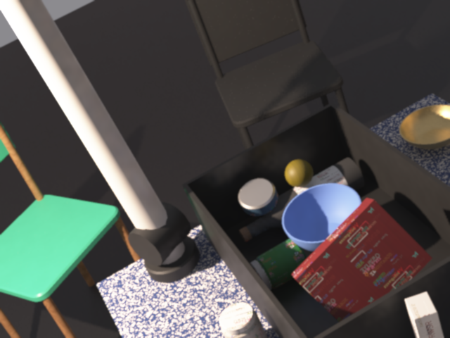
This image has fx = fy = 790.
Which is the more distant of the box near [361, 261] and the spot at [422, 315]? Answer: the box near [361, 261]
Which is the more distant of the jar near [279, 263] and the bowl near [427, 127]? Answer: the bowl
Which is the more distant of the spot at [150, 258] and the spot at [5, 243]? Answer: the spot at [5, 243]
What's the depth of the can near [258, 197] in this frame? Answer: 176cm
